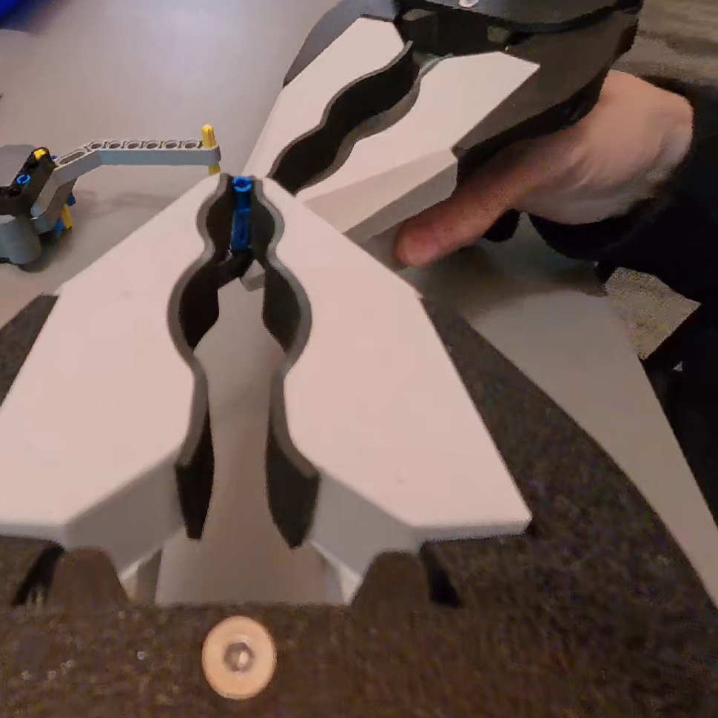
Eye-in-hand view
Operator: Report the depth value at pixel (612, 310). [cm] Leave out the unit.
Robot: 28.5
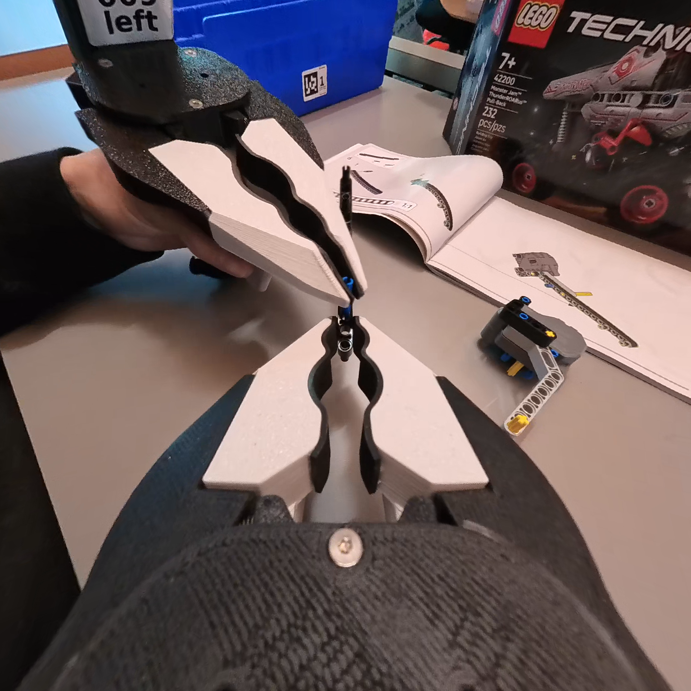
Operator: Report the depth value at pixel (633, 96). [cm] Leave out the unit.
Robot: 20.9
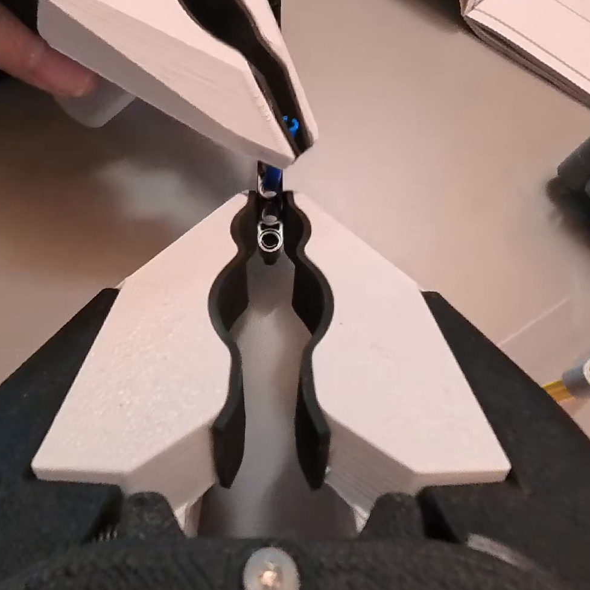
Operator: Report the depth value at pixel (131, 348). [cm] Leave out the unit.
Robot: 8.1
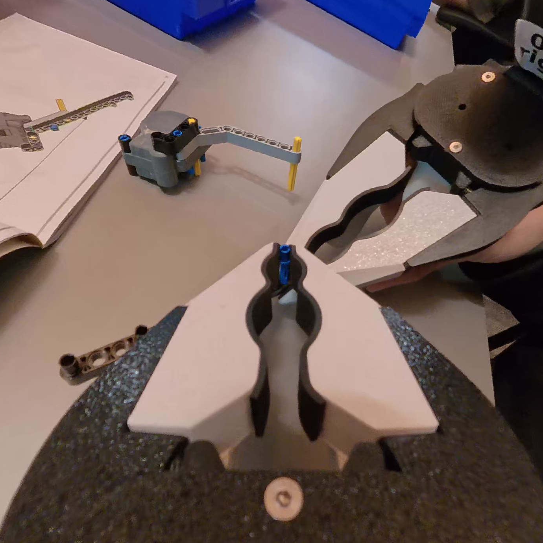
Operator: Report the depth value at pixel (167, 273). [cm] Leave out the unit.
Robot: 18.2
